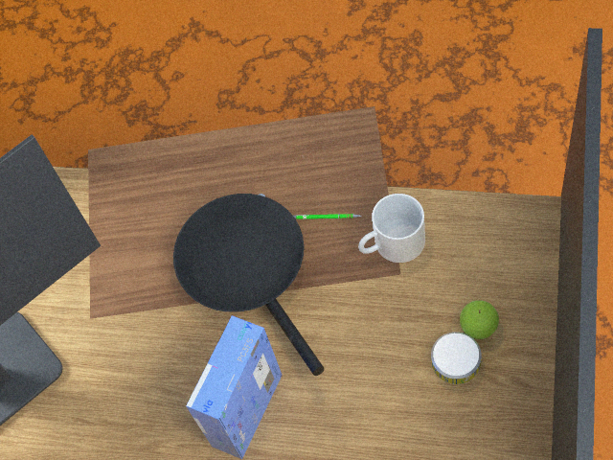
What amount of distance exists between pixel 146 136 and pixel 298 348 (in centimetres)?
132.5

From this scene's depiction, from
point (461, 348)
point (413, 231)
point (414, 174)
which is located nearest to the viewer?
point (461, 348)

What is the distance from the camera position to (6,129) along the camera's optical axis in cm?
318.0

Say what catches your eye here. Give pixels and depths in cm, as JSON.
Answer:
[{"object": "box", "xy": [236, 387], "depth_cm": 177.1}, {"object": "mug", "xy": [397, 224], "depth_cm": 209.9}]

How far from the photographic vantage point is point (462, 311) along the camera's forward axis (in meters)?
1.962

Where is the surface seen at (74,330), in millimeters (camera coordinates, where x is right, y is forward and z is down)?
(-423, 2081, 182)

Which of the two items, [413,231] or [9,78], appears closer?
[413,231]

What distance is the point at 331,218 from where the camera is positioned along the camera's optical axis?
2121 mm

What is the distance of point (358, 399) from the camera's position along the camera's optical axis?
77.05 inches

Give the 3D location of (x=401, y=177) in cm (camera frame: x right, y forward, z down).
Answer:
(24.7, 296.2, -13.5)

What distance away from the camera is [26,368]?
2046 mm

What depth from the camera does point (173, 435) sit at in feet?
6.449

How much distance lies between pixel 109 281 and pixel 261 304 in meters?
0.302

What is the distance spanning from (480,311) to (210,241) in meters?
0.526

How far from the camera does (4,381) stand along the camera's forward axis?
6.656 ft

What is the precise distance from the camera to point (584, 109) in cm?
163.4

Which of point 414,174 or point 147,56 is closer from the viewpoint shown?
point 414,174

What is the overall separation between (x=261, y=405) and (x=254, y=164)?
1.639 feet
